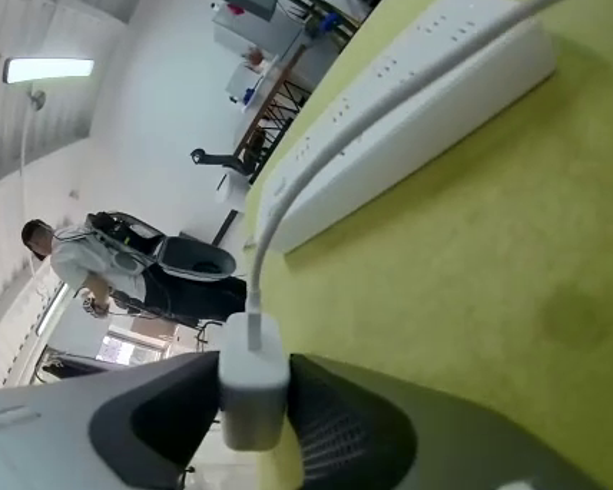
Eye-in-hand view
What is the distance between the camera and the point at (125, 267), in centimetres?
around 81.9 cm
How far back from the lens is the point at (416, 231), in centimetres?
around 9.9 cm
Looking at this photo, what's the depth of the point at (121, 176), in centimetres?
around 249.3 cm
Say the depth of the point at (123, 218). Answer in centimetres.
around 91.8 cm
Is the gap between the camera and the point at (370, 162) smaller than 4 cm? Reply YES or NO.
NO
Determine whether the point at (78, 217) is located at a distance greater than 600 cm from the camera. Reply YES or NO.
NO
